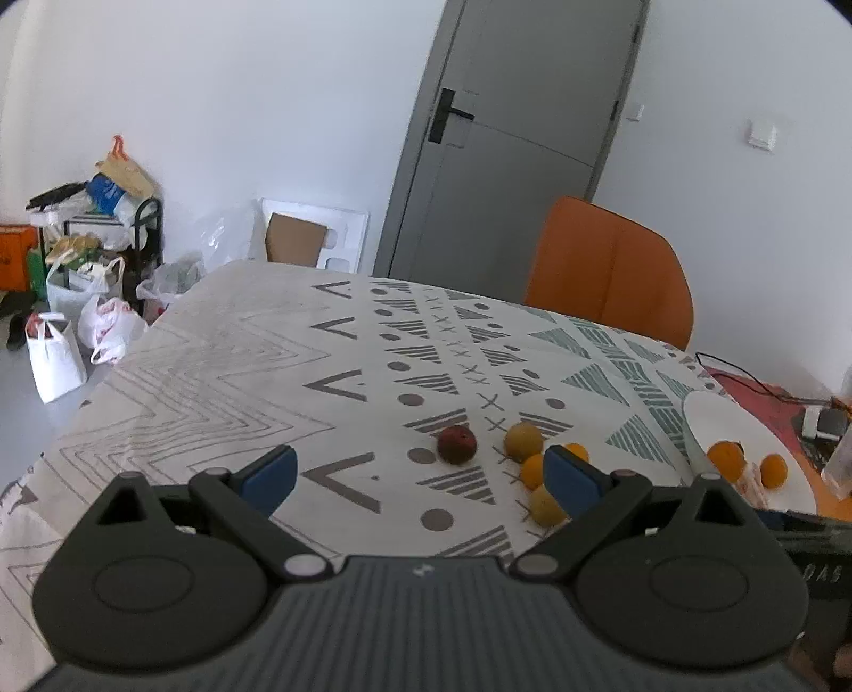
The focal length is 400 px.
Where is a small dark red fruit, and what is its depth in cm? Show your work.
Pixel: (457, 443)
Endpoints: (442, 430), (470, 458)
Size in the image = √((470 - 442)² + (458 - 430)²) = 40 px
Actual size ≈ 2.5 cm
Distance from the camera = focal length × actual size / size in the image = 400 × 2.5 / 40 = 25.0 cm
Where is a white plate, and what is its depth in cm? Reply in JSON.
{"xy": [711, 417], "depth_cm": 34.8}
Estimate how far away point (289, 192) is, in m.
1.47
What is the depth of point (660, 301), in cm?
80.0
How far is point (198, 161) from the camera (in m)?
1.31
